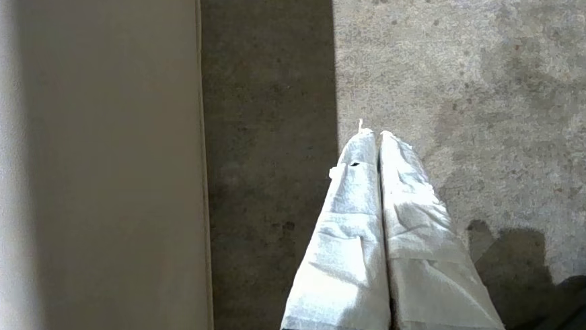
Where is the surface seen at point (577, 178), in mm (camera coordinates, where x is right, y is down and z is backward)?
(370, 17, -529)

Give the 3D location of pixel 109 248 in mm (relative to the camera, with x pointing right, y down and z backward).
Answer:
(-97, 44, -241)

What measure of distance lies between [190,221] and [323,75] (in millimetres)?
286

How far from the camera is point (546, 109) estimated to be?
1.746 feet

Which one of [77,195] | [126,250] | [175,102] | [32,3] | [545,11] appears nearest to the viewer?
[32,3]

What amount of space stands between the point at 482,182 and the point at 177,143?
39.2cm

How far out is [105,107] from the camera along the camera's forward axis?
0.245 m

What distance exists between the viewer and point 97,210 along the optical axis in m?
0.233

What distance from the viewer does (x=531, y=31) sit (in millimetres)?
532

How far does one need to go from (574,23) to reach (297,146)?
0.392m

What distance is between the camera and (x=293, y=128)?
581 mm

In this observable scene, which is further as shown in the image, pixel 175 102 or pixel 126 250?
pixel 175 102

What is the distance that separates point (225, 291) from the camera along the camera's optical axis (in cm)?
60.0

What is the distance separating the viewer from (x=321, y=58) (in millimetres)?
573

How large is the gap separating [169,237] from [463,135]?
395 millimetres

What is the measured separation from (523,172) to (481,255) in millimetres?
123

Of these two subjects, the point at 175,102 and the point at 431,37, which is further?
the point at 431,37

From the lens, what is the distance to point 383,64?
1.843 ft

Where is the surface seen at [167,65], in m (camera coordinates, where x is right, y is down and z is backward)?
(-0.093, -0.075, -0.338)

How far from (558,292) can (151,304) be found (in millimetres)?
511

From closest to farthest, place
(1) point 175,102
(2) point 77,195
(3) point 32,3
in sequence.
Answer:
(3) point 32,3 < (2) point 77,195 < (1) point 175,102

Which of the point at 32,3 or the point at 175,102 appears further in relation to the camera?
the point at 175,102

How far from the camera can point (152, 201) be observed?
0.300 metres
